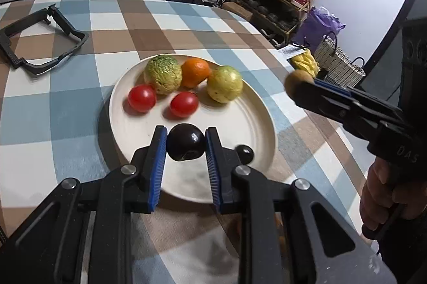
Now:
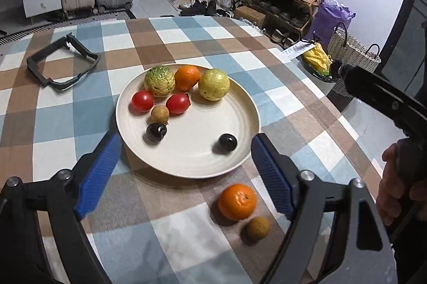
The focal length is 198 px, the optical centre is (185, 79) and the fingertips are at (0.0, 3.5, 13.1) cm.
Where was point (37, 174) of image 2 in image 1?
[5, 188]
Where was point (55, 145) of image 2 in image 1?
[27, 150]
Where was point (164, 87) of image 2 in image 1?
[170, 83]
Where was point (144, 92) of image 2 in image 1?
[145, 87]
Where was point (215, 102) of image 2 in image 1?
[224, 105]
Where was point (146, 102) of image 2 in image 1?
[147, 100]
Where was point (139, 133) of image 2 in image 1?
[136, 139]
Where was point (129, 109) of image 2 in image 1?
[124, 106]
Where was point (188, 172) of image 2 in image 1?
[199, 193]
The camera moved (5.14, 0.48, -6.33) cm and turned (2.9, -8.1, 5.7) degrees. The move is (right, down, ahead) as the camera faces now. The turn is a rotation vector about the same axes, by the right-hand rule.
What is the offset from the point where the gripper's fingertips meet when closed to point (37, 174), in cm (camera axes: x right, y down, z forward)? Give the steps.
Same point in image 1: (5, 188)
Lens distortion: too large to triangulate
Depth by eye ≈ 19.2 cm
Right of the camera ≈ -20.6 cm
Down from the camera ≈ 13.3 cm
Offset = (right, down, depth) − fingertips = (-20.6, 13.3, 19.2) − (0.0, 3.5, 13.1) = (-20.6, 9.8, 6.1) cm
Is that point where the fingertips would close? no
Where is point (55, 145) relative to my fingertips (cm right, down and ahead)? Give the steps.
Same point in image 1: (27, 150)
Lens distortion: too large to triangulate
Depth by eye ≈ 23.5 cm
Right of the camera ≈ -19.4 cm
Down from the camera ≈ 9.8 cm
Offset = (right, down, depth) − fingertips = (-19.4, 9.8, 23.5) − (0.0, 3.5, 13.1) = (-19.4, 6.3, 10.4) cm
Is that point where the fingertips would close? no
